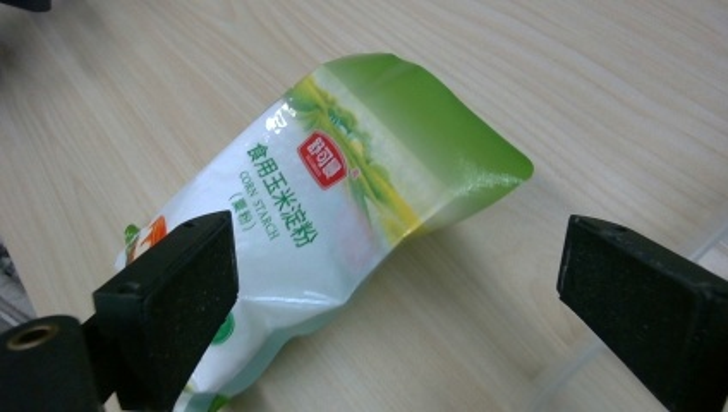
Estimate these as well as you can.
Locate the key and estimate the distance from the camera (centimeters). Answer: Not in the image.
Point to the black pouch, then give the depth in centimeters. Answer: No black pouch visible.
